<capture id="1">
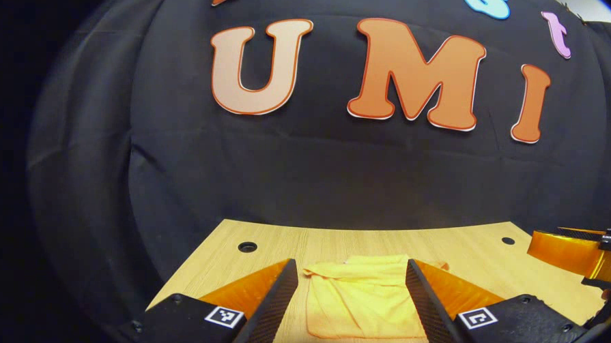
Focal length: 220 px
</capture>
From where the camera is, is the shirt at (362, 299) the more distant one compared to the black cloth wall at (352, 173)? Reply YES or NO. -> NO.
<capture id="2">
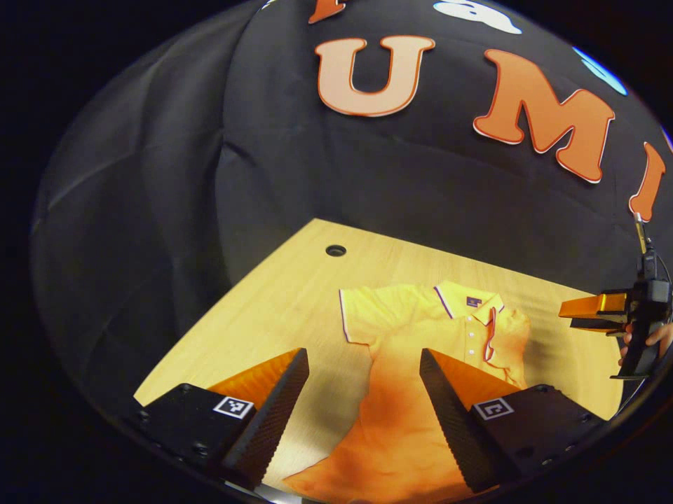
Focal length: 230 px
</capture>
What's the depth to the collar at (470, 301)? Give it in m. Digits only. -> 0.420
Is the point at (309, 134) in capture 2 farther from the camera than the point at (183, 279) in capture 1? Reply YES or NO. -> YES.
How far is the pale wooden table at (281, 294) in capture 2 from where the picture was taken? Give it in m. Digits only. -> 0.461
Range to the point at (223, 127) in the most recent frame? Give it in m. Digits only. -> 0.555
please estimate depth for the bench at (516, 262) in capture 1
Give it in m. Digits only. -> 0.343
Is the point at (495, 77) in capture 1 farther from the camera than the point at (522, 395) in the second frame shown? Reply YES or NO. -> YES.
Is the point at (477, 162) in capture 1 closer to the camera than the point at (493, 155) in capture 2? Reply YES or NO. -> NO.
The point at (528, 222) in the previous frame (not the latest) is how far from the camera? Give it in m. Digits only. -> 0.533
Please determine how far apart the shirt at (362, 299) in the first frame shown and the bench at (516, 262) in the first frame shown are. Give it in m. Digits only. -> 0.473
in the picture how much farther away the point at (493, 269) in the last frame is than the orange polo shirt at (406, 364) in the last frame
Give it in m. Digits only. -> 0.215
